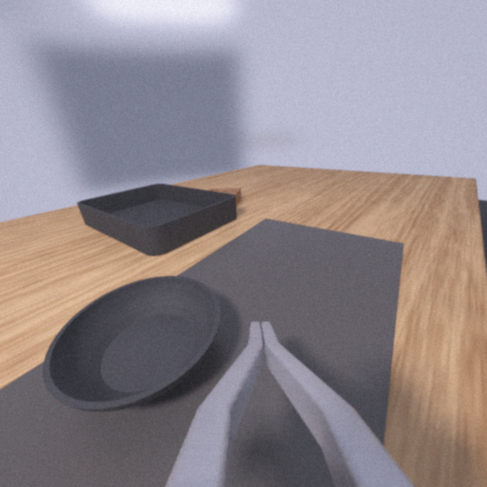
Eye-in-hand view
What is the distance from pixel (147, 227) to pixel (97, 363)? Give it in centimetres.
20.6 cm.
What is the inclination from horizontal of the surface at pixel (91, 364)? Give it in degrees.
42°.
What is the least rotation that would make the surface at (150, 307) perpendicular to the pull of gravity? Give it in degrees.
44°.
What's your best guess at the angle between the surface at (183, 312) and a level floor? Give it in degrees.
40°.
